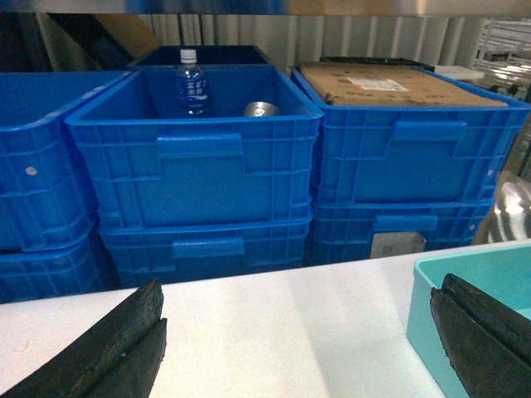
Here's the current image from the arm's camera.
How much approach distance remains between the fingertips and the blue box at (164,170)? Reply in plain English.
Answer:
Along the gripper's pointing direction, the blue box at (164,170) lies ahead of the fingertips by 325 millimetres.
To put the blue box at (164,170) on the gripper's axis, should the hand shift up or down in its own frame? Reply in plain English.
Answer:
In the end effector's frame, pointing straight at the blue box at (164,170) requires the gripper to move down.
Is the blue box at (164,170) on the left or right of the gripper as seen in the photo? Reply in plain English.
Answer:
With respect to the fingers, the blue box at (164,170) is located on the left.
